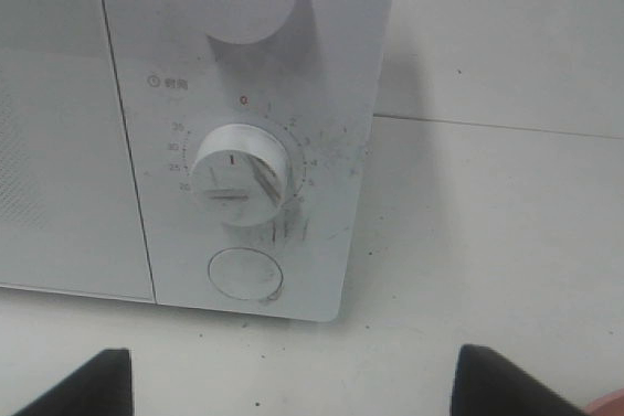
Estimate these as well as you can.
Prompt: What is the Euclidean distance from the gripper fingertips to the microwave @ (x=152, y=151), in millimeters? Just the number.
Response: 133

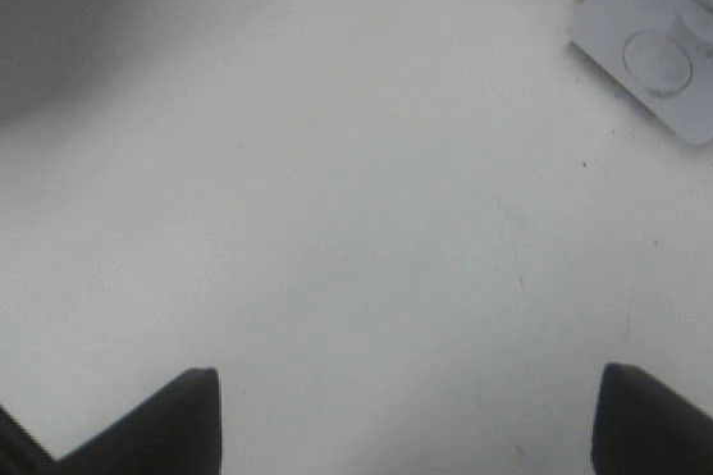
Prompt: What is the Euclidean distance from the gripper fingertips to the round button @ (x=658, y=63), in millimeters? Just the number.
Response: 257

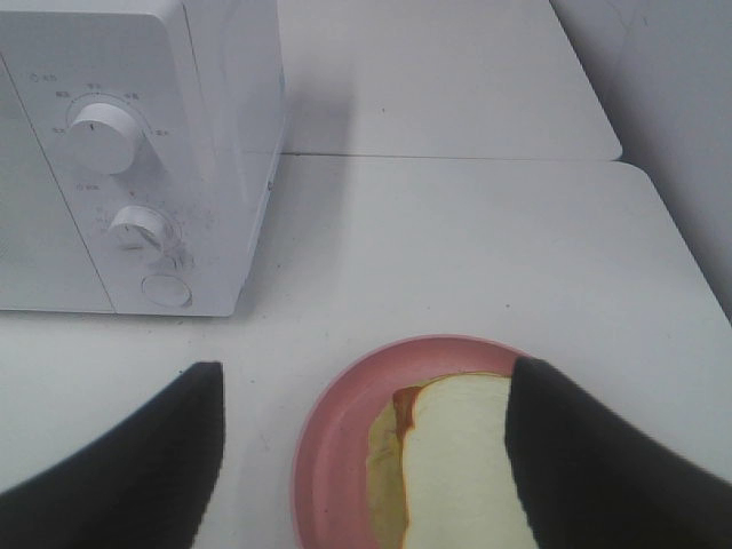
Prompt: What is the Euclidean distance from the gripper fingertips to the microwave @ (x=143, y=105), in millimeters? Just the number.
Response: 261

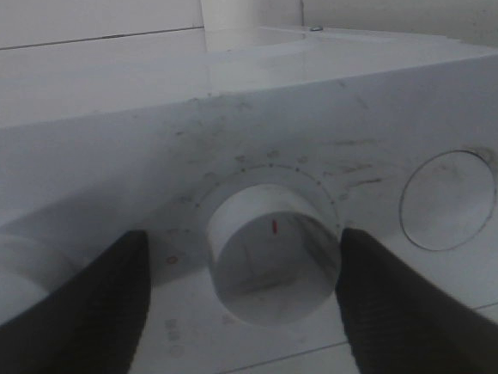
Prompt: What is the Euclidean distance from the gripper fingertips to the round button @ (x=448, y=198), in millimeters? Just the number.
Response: 73

